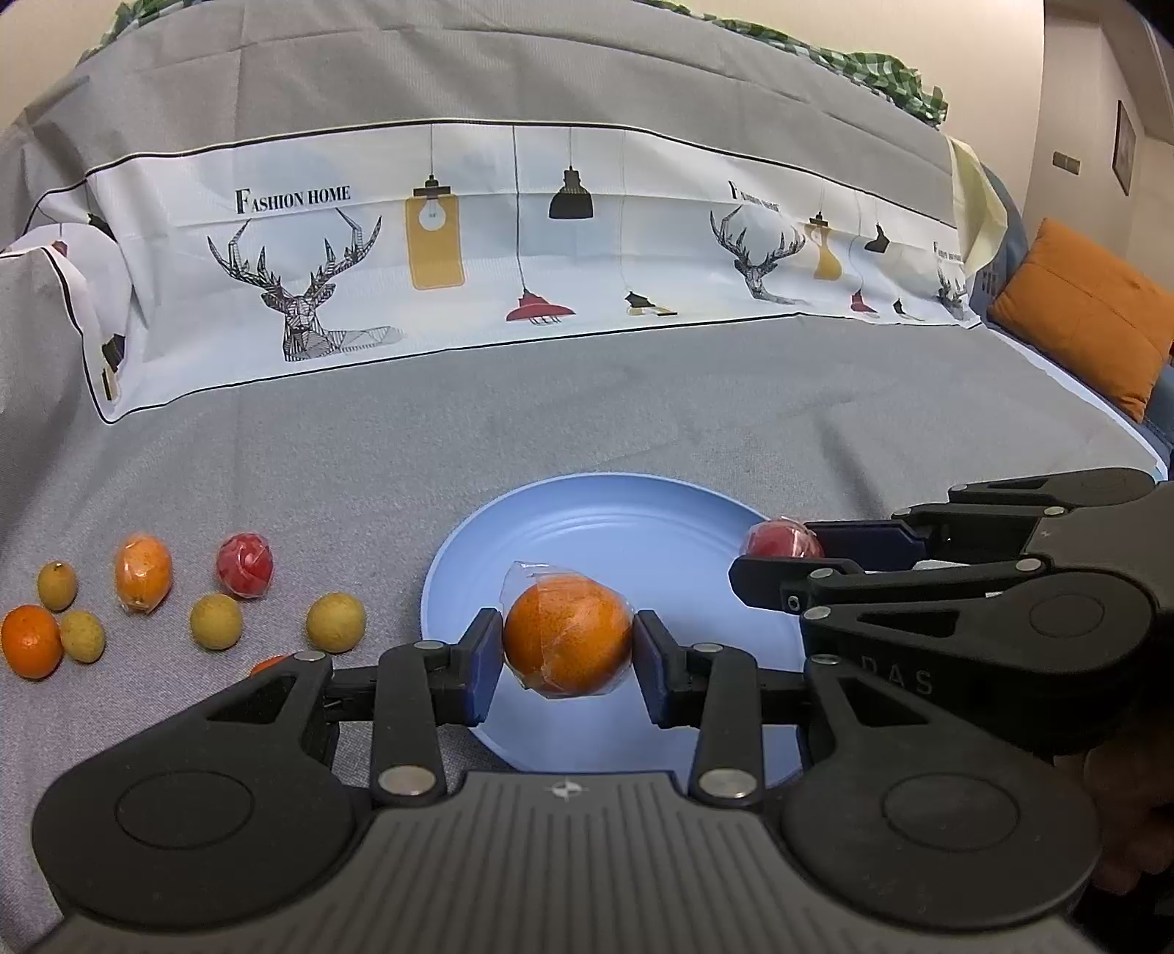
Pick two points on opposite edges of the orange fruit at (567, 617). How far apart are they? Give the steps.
Real span ~ 3.5 cm
Opposite edges: (567, 574), (567, 696)
Span in pixels = 696 - 574 = 122 px
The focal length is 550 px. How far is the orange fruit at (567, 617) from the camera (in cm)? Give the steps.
Distance = focal length * real span / span in pixels = 550 * 3.5 / 122 = 15.8 cm
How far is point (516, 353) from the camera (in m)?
0.508
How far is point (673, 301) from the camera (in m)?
0.671
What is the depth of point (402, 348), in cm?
49.9
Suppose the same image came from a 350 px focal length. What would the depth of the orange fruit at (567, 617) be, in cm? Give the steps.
Distance = focal length * real span / span in pixels = 350 * 3.5 / 122 = 10.0 cm
